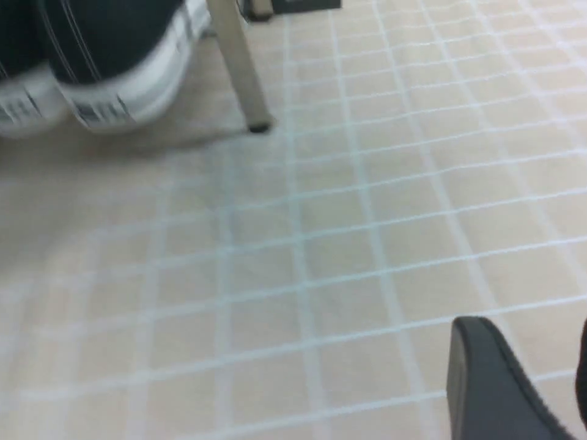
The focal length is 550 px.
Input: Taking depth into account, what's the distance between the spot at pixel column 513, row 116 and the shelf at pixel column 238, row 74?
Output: 8.2 in or so.
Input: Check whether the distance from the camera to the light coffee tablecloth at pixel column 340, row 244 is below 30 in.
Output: yes
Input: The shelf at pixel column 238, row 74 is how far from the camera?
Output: Close to 16.6 in.
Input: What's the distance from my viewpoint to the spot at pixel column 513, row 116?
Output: 16.0 in, roughly.
